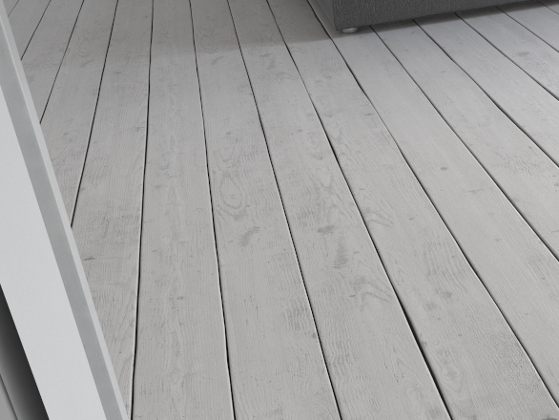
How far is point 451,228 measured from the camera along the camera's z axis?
6.15ft

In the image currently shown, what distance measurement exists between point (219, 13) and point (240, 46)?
0.55 m

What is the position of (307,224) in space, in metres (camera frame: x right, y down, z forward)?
(0.07, 0.03, 1.98)

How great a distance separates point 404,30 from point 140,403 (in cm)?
216

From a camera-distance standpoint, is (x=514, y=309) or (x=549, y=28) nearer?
(x=514, y=309)

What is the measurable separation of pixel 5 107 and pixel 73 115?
6.51ft

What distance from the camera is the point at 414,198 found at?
2027mm

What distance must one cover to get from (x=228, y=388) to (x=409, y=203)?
724mm

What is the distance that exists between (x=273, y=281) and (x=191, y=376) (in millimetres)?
324

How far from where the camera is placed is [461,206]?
6.42ft

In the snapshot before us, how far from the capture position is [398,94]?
265 centimetres

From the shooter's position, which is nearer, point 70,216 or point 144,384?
point 144,384

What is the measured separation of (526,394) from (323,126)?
1.29 m

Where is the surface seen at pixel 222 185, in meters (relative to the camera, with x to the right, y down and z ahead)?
(-0.15, -0.06, 2.23)

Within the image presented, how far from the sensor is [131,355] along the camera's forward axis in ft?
5.34

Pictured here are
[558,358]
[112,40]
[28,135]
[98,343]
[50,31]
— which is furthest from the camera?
[50,31]

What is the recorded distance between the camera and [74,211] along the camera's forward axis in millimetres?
2243

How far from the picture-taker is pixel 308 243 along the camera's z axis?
6.26ft

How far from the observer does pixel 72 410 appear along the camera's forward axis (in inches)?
38.0

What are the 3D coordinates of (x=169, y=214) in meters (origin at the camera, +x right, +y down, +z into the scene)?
(-0.27, 0.01, 2.13)

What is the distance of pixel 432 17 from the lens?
3349 mm

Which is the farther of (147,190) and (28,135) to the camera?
(147,190)

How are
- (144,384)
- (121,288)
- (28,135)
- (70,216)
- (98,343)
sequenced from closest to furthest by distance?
1. (28,135)
2. (98,343)
3. (144,384)
4. (121,288)
5. (70,216)
